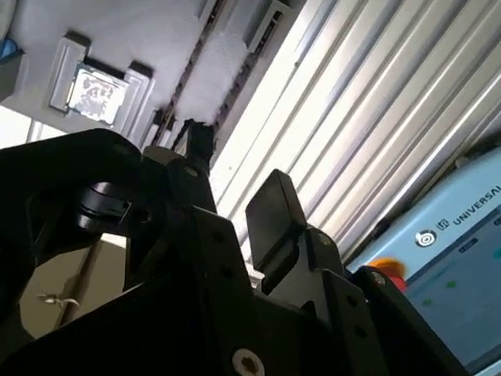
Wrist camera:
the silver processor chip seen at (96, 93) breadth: 0.036 m
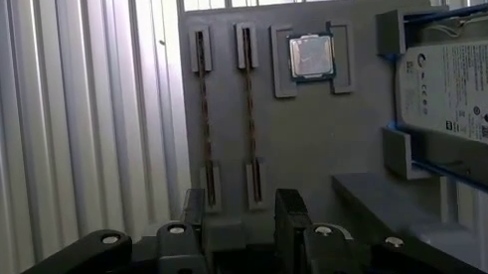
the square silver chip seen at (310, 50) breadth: 0.034 m
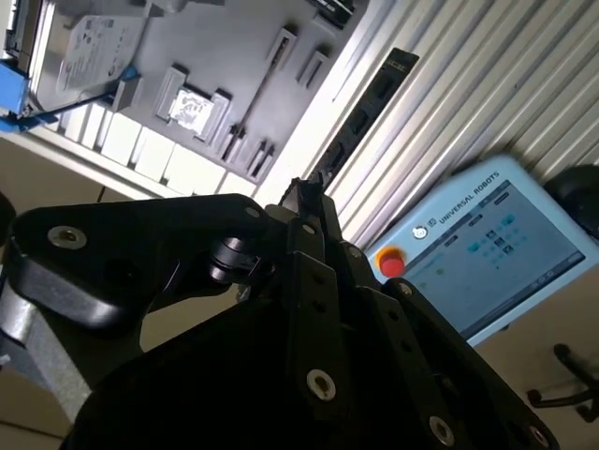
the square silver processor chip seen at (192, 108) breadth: 0.038 m
